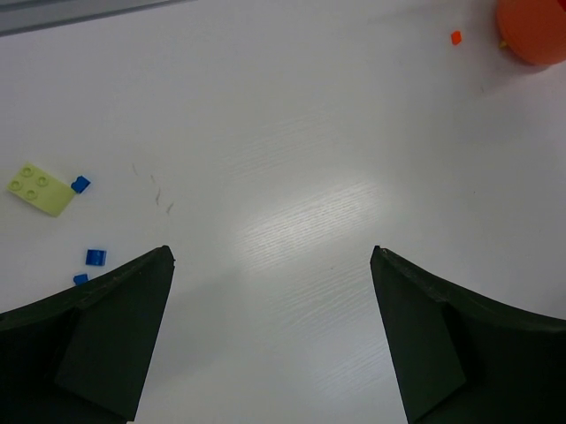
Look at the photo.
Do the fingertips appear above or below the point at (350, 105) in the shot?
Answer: Below.
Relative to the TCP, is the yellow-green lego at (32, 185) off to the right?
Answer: No.
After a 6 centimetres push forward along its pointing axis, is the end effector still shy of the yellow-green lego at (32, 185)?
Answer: Yes.
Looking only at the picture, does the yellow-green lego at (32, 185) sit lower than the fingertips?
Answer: No.
